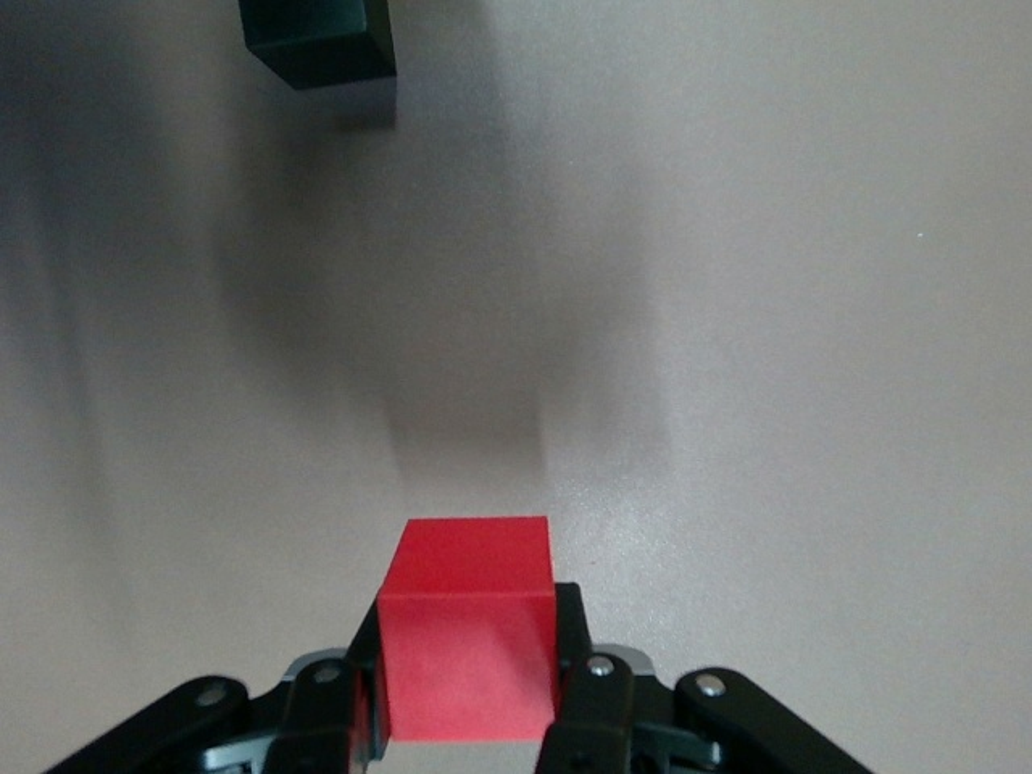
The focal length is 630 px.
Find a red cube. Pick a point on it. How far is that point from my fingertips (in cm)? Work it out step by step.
Where the fingertips would meet: pixel (478, 616), depth ≈ 16.4 cm
Red cube: pixel (468, 595), depth ≈ 12.1 cm
Ahead = object depth - fingertip depth = 12.1 - 16.4 = -4.3 cm
Right of the fingertips ≈ 0.1 cm
Down from the fingertips ≈ -2.0 cm
Straight-line distance = √(ahead² + right² + down²) = √((-4.3)² + 0.1² + (-2.0)²) = 4.7 cm
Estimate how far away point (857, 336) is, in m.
0.20
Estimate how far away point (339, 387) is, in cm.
21.3
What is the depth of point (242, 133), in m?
0.20
